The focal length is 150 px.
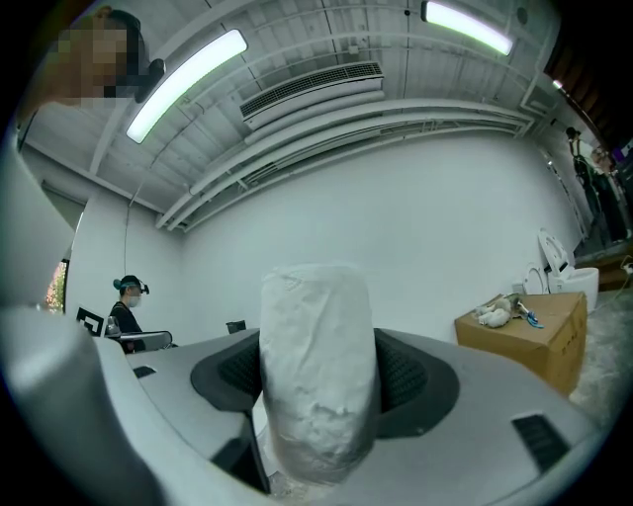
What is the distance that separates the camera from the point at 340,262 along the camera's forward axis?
1.311m

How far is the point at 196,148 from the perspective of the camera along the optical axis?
1.215m

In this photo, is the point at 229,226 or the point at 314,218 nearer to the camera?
the point at 314,218

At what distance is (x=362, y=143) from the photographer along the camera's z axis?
58.48 inches

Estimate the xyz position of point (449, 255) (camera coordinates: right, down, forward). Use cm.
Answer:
(116.0, 2.2, 106.7)

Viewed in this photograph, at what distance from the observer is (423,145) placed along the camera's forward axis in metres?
1.304

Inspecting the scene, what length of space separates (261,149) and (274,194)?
1.750 feet

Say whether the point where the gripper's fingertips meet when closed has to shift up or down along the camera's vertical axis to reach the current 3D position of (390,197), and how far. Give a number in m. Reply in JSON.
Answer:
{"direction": "up", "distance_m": 0.589}

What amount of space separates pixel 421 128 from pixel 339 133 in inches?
44.29

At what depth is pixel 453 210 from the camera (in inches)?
44.00

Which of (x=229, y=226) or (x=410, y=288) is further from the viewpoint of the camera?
(x=229, y=226)

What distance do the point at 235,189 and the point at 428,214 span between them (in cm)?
229.6

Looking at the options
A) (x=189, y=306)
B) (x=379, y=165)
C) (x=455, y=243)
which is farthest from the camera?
(x=189, y=306)

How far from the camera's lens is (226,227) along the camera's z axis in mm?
1776

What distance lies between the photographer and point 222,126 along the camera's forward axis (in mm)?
1120

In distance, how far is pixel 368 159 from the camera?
144.5cm

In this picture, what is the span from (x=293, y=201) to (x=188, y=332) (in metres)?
2.433

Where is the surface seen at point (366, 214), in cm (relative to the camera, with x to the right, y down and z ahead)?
(45.4, -35.5, 133.4)

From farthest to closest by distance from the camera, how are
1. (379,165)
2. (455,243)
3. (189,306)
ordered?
(189,306) > (379,165) > (455,243)

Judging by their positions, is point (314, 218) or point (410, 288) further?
point (314, 218)

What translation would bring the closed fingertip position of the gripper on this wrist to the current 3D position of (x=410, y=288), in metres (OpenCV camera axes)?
(0.784, 0.241, 1.007)

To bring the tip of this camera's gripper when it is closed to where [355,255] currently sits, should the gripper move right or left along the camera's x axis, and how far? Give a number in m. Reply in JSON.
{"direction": "right", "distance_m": 0.339}

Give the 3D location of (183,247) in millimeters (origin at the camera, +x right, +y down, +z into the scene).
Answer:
(-2254, -91, 2016)

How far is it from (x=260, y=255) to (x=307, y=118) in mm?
1458

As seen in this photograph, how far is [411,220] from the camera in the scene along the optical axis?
3.977 ft

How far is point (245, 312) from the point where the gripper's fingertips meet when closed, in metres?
1.669

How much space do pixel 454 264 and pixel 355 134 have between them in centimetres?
162.1
